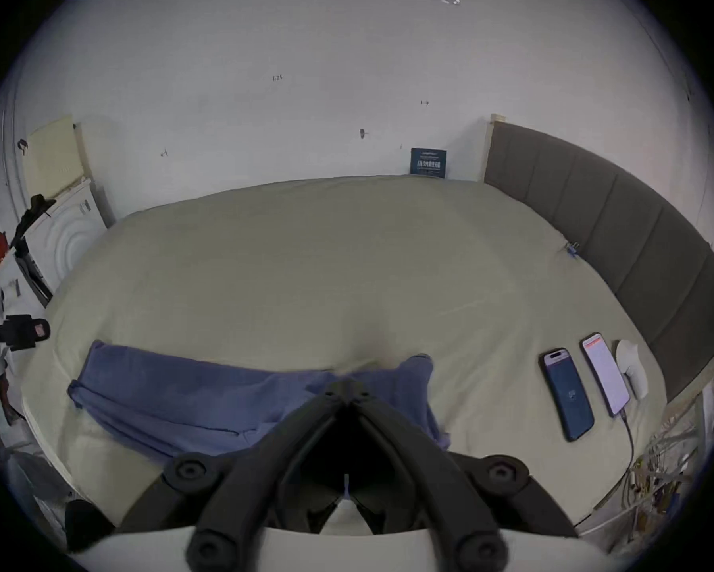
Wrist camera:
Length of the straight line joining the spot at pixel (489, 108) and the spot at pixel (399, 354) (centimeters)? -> 116.7
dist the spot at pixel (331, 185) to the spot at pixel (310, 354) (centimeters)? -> 68.9
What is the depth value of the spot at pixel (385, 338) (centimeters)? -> 31.1
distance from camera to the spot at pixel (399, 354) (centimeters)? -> 29.3
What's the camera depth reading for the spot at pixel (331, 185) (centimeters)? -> 79.3
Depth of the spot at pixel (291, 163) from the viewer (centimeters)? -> 86.9
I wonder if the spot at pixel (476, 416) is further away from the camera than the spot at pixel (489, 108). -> No.
